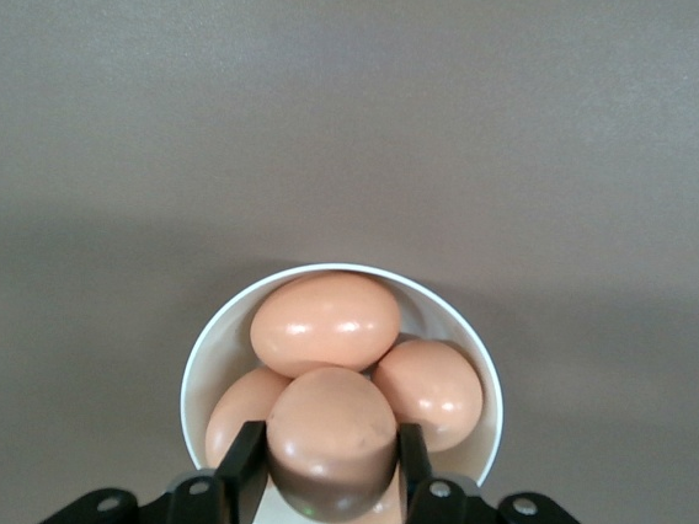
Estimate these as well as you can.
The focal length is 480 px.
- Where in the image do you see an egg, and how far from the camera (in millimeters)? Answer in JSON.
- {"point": [329, 439], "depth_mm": 147}
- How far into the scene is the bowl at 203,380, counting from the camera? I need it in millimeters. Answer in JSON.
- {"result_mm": 188}
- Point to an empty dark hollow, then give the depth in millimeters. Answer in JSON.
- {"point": null, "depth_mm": null}
